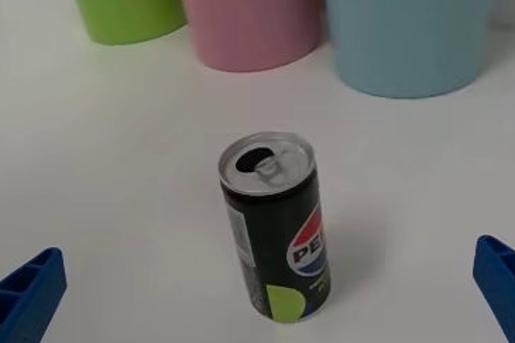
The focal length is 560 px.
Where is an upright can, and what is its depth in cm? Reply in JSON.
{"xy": [275, 227], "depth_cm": 28.5}
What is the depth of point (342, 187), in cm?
42.0
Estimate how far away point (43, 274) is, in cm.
13.2
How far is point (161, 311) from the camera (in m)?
0.34
